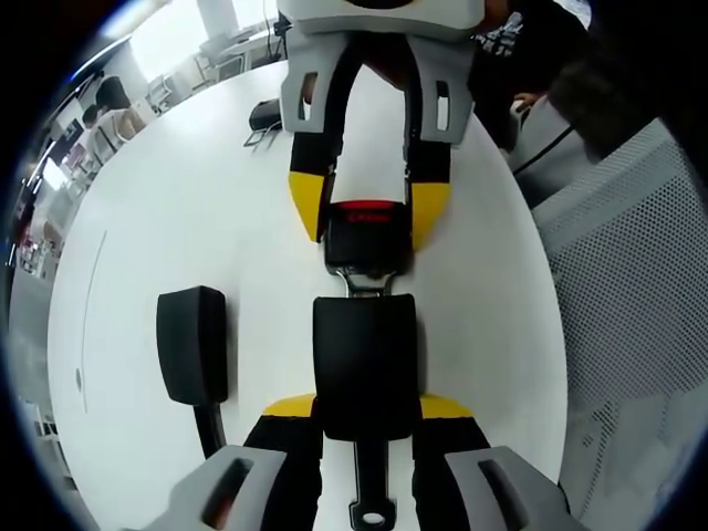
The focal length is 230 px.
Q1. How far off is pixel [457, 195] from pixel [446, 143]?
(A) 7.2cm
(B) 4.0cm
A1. (A)

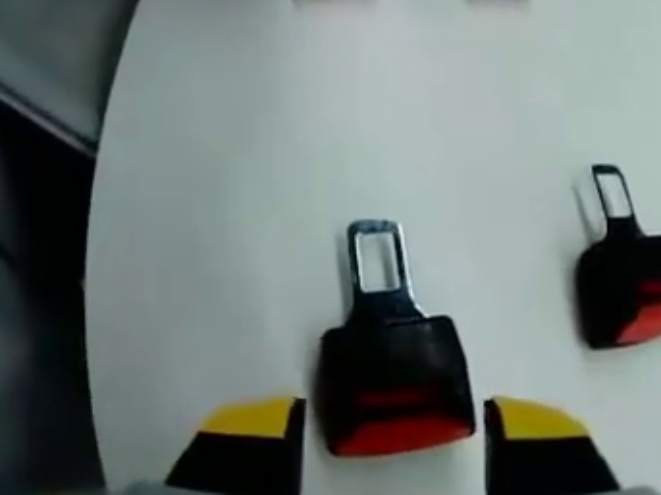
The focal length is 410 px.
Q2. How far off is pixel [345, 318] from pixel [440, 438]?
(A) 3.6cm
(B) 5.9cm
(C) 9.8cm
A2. (B)

